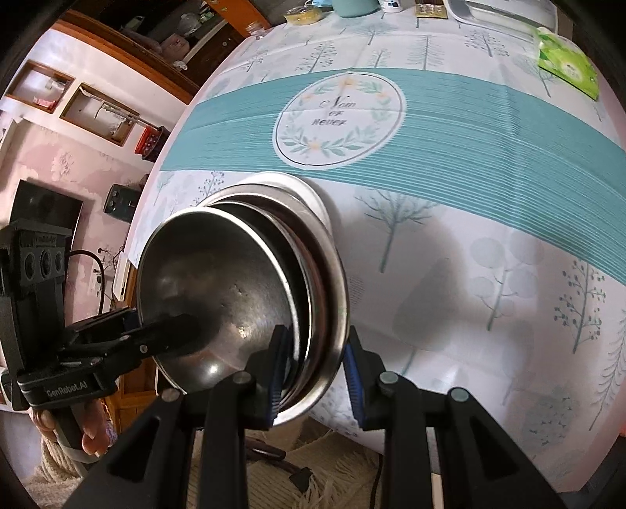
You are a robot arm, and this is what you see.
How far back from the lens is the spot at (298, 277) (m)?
Somewhere near 0.106 meters.
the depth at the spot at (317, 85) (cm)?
Its depth is about 31.3 centimeters.
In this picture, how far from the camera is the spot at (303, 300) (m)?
Roughly 0.104 meters.
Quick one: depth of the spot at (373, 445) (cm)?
Close to 19.1 centimeters.
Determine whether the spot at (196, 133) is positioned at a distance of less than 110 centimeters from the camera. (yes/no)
Yes
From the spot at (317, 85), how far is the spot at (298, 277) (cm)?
Around 37.5 centimeters, point to point.
